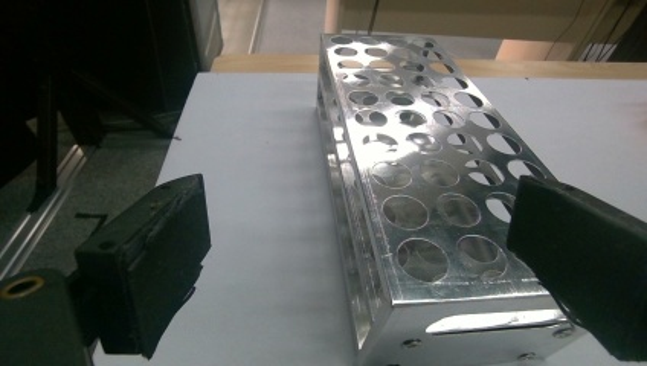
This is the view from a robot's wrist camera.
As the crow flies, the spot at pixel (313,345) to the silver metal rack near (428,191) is 10 centimetres.
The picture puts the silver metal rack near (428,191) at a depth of 15 centimetres.
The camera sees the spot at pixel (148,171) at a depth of 124 centimetres.
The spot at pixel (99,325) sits 6 centimetres from the camera.
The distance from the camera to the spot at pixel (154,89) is 127 centimetres.
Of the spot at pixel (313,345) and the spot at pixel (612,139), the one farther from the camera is the spot at pixel (612,139).
